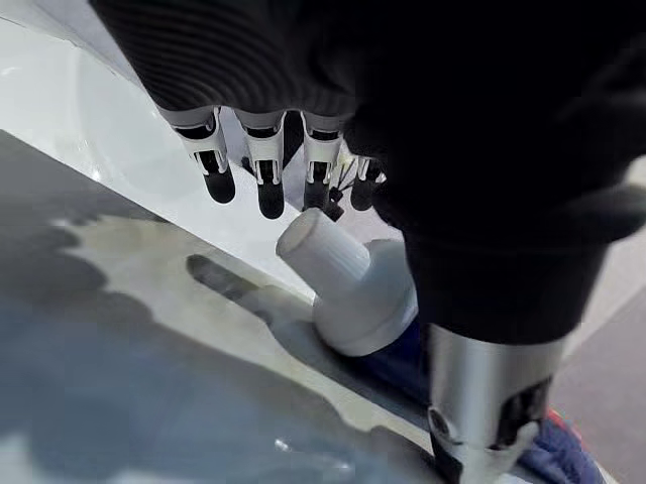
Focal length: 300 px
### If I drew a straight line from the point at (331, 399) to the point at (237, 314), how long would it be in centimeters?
~3.5 cm.

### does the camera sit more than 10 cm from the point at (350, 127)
No.

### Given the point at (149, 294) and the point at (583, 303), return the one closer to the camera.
The point at (583, 303).

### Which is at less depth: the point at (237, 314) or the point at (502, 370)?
The point at (502, 370).

